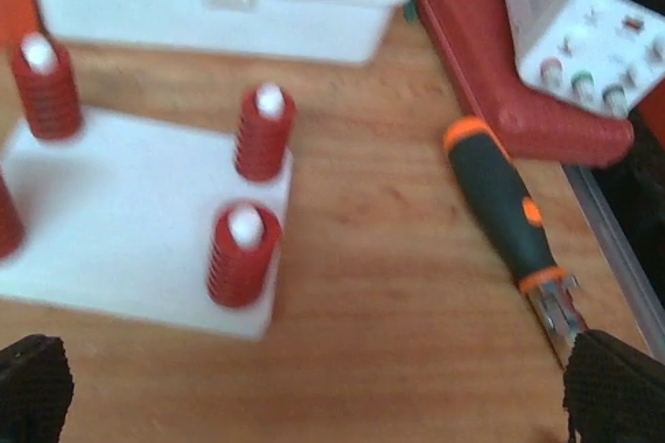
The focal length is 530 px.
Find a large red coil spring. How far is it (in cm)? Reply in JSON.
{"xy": [236, 274], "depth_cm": 23.6}
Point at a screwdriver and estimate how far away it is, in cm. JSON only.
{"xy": [503, 205], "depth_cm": 32.3}
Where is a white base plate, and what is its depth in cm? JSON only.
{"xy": [120, 201], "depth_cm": 28.7}
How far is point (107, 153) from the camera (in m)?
0.30
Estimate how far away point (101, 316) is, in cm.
26.0
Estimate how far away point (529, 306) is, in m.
0.32
